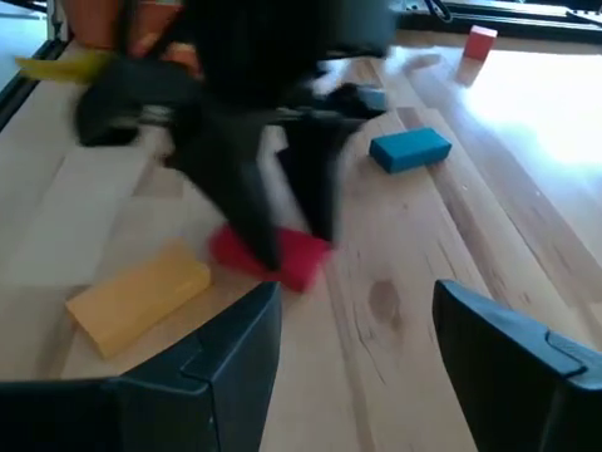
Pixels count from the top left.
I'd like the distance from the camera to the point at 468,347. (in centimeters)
I'd estimate 8.3cm.

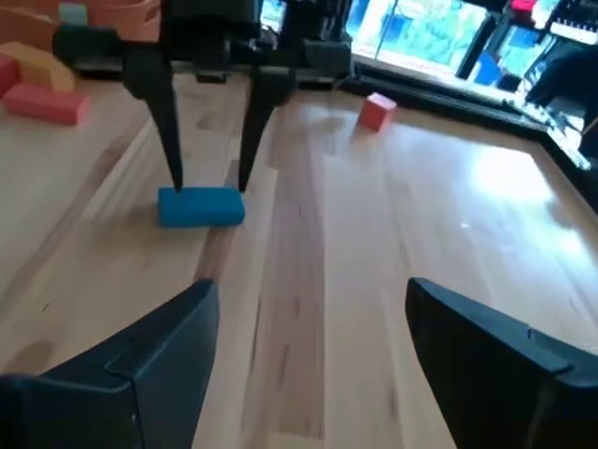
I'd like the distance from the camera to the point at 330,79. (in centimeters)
I'd estimate 26.6cm.

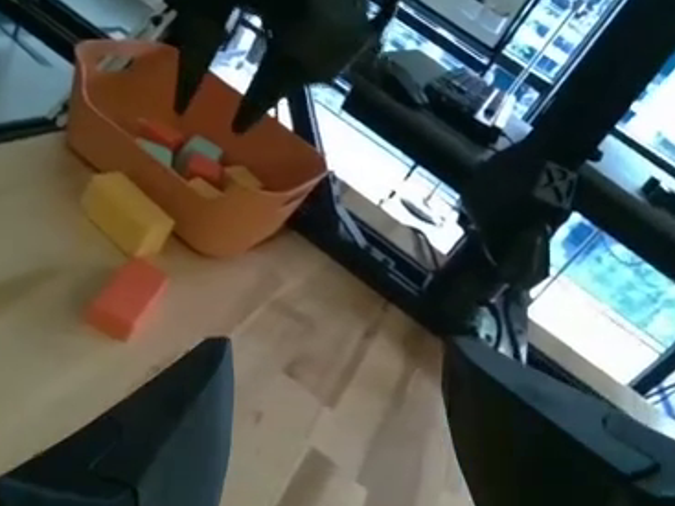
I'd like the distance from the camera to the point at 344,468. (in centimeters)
I'd estimate 37.1cm.

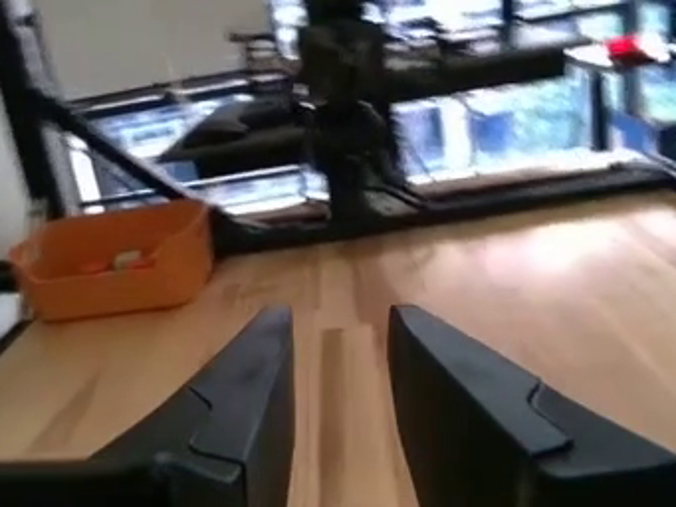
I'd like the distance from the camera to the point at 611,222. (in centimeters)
I'd estimate 69.8cm.

